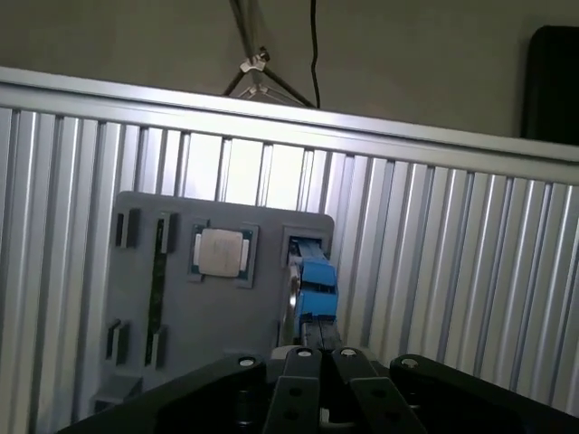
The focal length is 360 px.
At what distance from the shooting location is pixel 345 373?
3.82 inches

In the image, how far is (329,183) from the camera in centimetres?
34.4

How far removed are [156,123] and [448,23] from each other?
1135 millimetres

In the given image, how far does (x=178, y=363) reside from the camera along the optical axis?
0.343 m

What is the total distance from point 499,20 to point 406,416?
1410 millimetres

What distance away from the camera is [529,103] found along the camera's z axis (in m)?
1.077

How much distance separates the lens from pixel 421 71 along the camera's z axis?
1113 millimetres

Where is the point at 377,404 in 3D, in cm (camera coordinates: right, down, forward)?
(1.9, 4.0, 7.7)

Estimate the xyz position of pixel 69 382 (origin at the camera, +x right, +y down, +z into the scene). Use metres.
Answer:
(-0.215, 0.158, 0.347)

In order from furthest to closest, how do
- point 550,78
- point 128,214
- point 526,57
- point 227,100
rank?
point 526,57 → point 550,78 → point 227,100 → point 128,214

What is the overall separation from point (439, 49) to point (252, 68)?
0.635 m

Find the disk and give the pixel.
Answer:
(292, 300)

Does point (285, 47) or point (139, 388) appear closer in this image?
point (139, 388)

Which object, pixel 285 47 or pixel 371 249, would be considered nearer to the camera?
pixel 371 249

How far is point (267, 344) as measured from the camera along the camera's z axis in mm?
344

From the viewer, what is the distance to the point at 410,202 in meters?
0.347

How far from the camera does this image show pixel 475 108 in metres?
1.120

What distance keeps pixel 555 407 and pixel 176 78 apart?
1.143 metres
